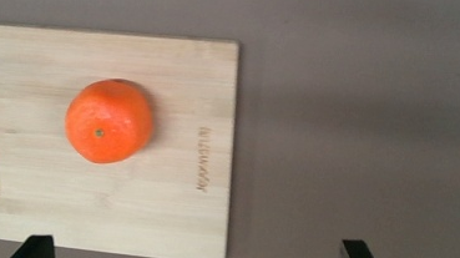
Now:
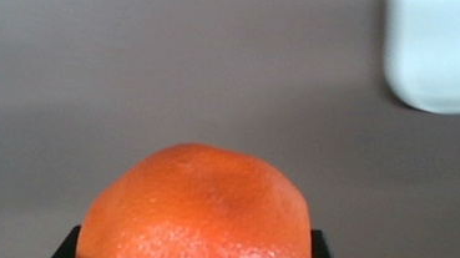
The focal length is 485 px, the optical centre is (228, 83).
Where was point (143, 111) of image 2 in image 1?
[413, 57]
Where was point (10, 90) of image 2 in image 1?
[316, 23]
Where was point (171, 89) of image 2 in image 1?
[440, 43]
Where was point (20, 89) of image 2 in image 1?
[324, 23]
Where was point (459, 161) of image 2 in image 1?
out of view
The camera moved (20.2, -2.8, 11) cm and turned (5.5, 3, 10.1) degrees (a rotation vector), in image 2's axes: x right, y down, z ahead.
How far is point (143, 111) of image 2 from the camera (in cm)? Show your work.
In image 1: (413, 57)
Lens distortion: small
Corrected for the turn = (413, 57) rotated by (-5.5, -3, -10.1) degrees = (381, 74)
Parallax in x = 381 - 143 = 238 px
Pixels from centre = 381 - 228 = 153 px
Depth = (focal length × move right - pixels from centre × move ahead) / parallax = (485 × 20.2 - 153 × 11) / 238 = (9797 - 1683) / 238 = 8114 / 238 = 34.1 cm
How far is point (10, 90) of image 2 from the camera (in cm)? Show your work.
In image 1: (316, 23)
Lens distortion: small
Corrected for the turn = (316, 23) rotated by (-5.5, -3, -10.1) degrees = (282, 58)
Parallax in x = 282 - 10 = 272 px
Pixels from centre = 282 - 228 = 54 px
Depth = (focal length × move right - pixels from centre × move ahead) / parallax = (485 × 20.2 - 54 × 11) / 272 = (9797 - 594) / 272 = 9203 / 272 = 33.8 cm
